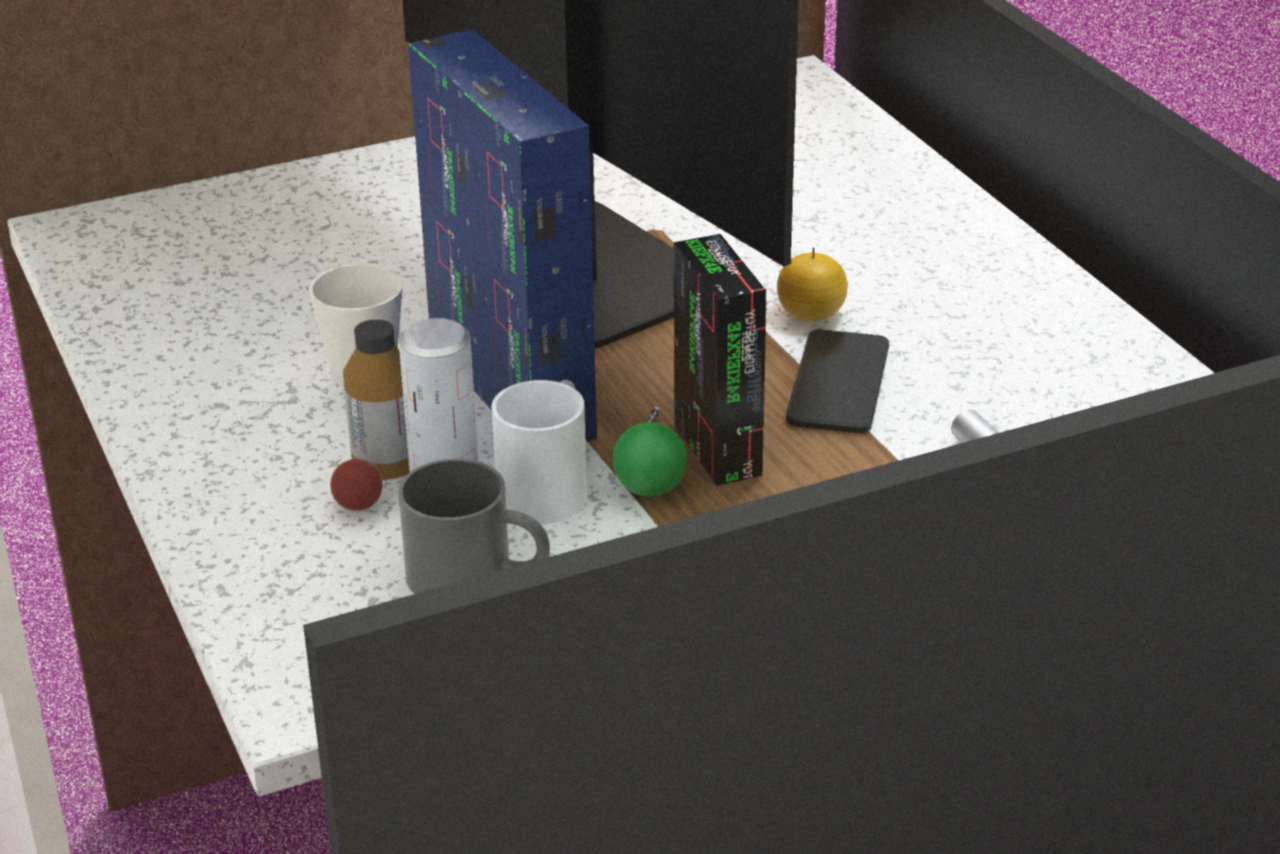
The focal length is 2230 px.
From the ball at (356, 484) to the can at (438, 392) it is 0.1 m.
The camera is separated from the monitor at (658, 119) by 1.8 m.
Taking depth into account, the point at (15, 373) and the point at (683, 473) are 1.9 m apart.
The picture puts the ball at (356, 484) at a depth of 1.7 m.
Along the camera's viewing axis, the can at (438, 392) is 1.7 m out.
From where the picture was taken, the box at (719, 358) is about 1.7 m away.
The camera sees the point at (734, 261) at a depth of 1.7 m.
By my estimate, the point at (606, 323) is 1.9 m from the camera.
